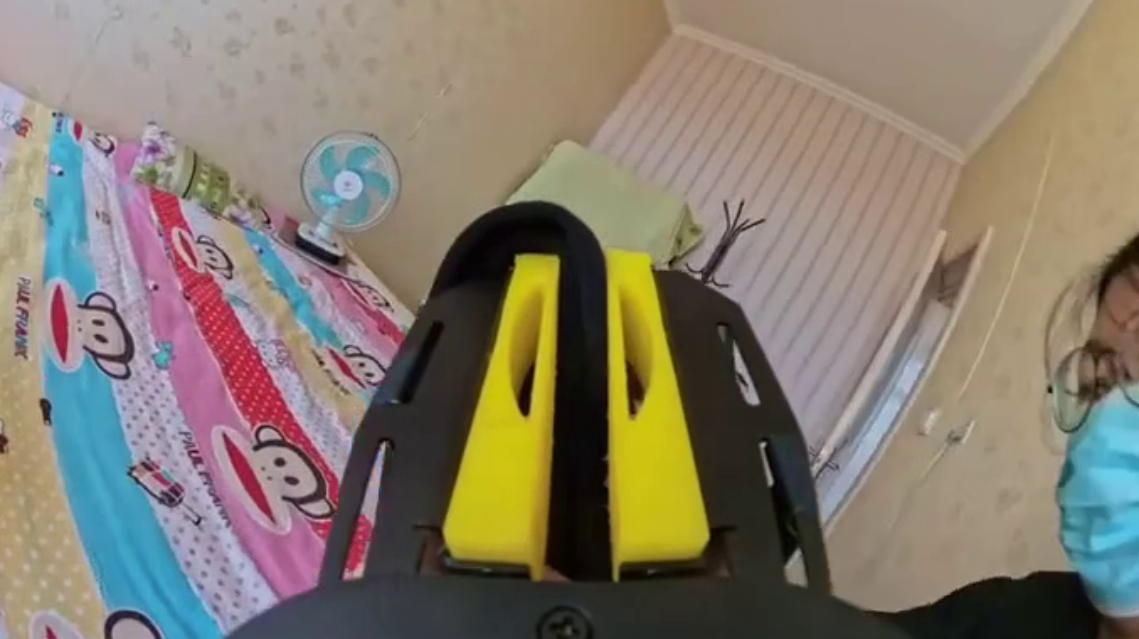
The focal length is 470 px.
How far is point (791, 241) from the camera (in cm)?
247.9
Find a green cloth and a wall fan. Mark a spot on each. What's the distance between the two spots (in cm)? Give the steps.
Green cloth: at (628, 214), depth ≈ 244.7 cm
Wall fan: at (347, 180), depth ≈ 147.4 cm
Gap in the image plane ≈ 102.5 cm
Depth gap = 244.7 − 147.4 = 97.3 cm
Distance = √(gap in the image plane² + depth gap²) = √(102.5² + 97.3²) = 141.3 cm
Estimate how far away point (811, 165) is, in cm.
255.7
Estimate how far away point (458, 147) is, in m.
2.10
